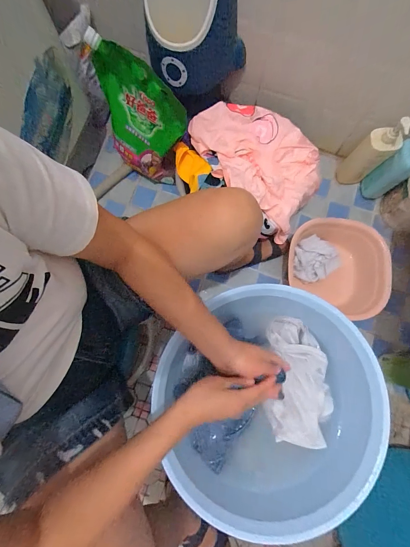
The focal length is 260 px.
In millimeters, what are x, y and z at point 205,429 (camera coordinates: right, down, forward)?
(0, 301, 501)

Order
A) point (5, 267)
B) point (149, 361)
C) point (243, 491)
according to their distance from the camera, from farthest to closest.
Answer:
point (149, 361) → point (243, 491) → point (5, 267)

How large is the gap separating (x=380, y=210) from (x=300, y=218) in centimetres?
27.5

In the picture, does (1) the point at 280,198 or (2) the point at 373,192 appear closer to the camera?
(1) the point at 280,198

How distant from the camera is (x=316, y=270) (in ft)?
2.523

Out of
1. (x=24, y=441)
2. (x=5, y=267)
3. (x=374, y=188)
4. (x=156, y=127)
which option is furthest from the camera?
(x=374, y=188)

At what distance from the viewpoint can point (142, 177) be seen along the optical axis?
0.854 metres

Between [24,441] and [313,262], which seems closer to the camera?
[24,441]

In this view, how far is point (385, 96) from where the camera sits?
681 millimetres

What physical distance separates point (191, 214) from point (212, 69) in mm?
661

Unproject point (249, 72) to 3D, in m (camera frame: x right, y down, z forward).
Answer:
(0.125, -0.561, 0.728)

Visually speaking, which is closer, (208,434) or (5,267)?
(5,267)

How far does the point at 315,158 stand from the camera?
703 millimetres

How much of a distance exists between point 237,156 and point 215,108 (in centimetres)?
14.1

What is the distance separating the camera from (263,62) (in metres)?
0.677

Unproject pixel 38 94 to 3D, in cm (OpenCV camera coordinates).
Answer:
(-36.4, -39.1, 56.8)

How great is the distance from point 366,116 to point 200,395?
2.878 feet

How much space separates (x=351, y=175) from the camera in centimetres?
82.4

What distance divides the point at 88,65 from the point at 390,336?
3.905ft

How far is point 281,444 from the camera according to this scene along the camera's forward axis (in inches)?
20.96

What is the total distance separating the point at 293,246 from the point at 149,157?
48.5 centimetres

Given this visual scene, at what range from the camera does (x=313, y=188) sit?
2.338ft

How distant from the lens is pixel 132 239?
1.126ft
